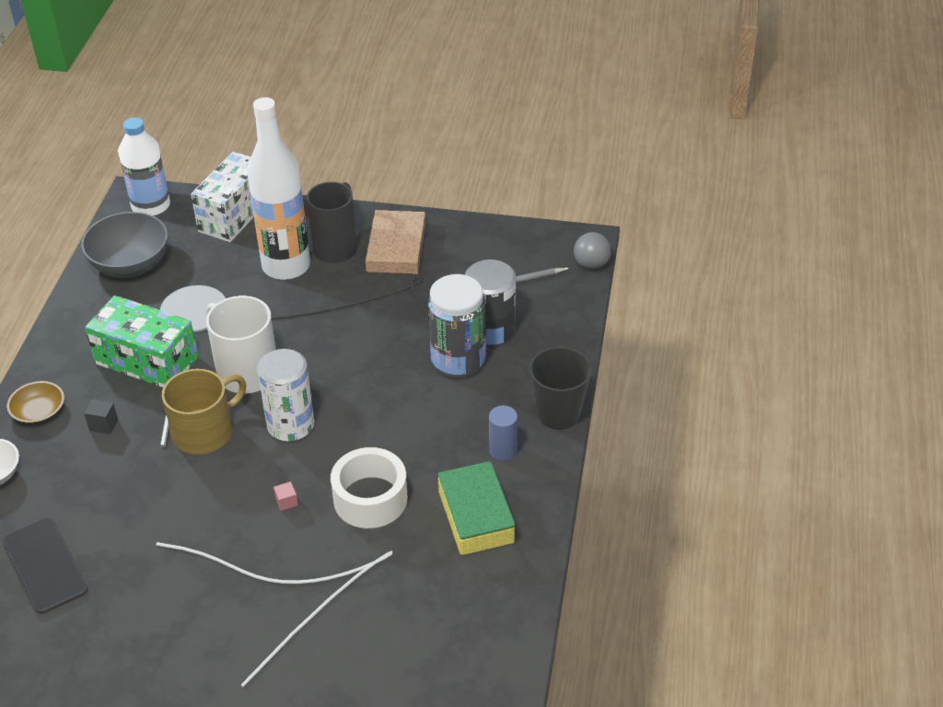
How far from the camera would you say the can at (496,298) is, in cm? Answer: The camera's distance to the can at (496,298) comes out to 206 centimetres.
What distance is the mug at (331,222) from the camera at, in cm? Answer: Seen from the camera, the mug at (331,222) lies at a depth of 220 centimetres.
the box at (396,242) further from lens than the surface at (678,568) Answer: Nope
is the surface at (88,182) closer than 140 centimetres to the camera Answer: Nope
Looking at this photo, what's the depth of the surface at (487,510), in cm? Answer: The depth at the surface at (487,510) is 186 centimetres.
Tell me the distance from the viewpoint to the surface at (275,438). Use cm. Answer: The photo places the surface at (275,438) at a depth of 200 centimetres.
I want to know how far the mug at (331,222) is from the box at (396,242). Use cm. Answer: As the crow flies, the mug at (331,222) to the box at (396,242) is 11 centimetres.
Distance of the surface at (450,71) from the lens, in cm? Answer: The camera is separated from the surface at (450,71) by 385 centimetres.
